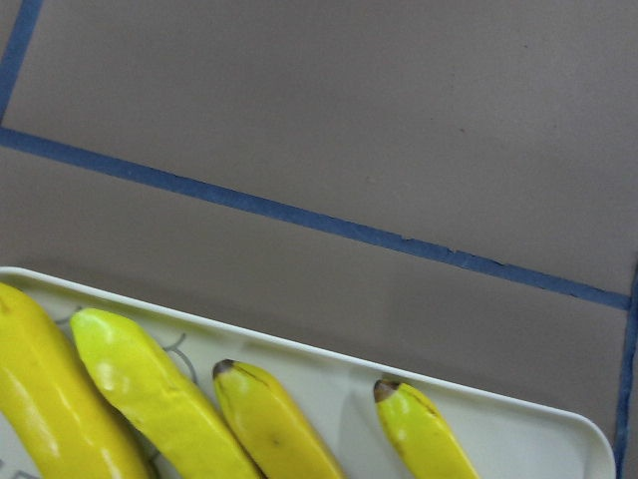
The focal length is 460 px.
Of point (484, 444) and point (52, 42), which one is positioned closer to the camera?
point (52, 42)

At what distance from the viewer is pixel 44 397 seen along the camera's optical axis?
8.11 inches

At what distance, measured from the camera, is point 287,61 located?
0.916 ft

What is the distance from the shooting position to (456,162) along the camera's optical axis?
293 millimetres

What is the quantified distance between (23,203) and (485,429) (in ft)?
0.953

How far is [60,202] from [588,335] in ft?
1.072

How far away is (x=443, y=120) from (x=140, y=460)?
10.12 inches

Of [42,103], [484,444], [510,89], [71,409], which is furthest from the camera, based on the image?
[510,89]

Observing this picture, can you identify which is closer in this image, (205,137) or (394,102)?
(205,137)

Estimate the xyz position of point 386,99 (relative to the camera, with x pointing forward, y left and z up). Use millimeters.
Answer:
(288, -42, 89)

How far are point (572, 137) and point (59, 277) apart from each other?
0.327 m

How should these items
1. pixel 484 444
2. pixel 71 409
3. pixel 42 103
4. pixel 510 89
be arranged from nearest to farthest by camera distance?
pixel 71 409, pixel 42 103, pixel 484 444, pixel 510 89

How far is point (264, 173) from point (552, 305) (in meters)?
0.200

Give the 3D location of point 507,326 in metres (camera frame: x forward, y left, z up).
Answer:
(0.288, -0.117, -0.053)

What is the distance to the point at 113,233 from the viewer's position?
25.2 centimetres

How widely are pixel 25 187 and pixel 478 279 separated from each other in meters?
0.264

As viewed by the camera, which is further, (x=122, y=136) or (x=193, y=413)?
(x=122, y=136)

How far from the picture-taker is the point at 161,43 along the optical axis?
0.874ft

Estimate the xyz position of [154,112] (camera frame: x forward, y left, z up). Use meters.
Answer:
(0.262, 0.093, 0.073)

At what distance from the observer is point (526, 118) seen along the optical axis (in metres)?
0.305

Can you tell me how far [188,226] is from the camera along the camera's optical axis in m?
0.259

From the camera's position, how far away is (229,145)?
268mm

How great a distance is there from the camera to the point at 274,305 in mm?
264
